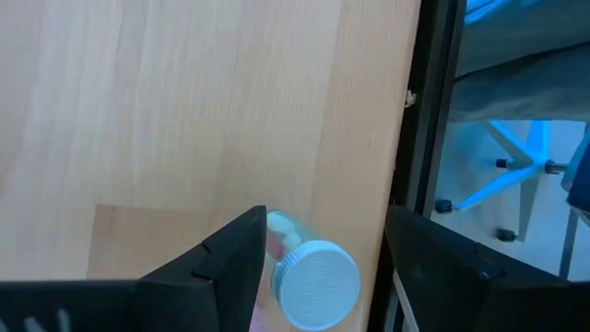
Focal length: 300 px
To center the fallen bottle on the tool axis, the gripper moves 0.2 inches to the left and 0.1 inches down.
